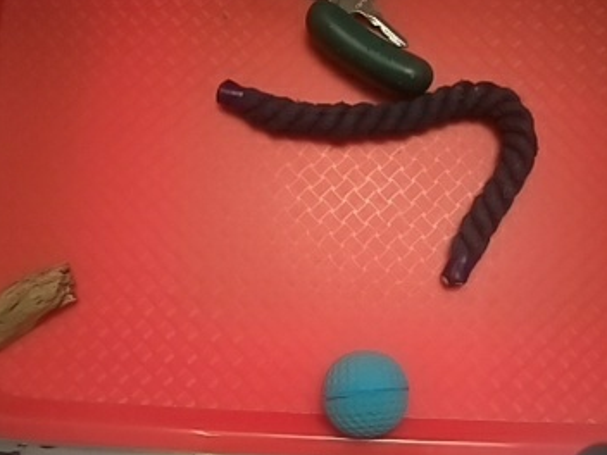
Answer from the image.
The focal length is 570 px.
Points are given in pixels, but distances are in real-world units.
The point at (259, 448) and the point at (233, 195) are 13.0 centimeters apart.
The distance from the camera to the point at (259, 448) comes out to 26.8 centimeters.
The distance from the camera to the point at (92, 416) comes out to 27.9 centimeters.
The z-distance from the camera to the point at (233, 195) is 30.4 centimeters.
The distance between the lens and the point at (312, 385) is 28.3 centimeters.
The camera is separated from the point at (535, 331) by 28.2 centimeters.
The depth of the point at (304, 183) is 30.3 centimeters.
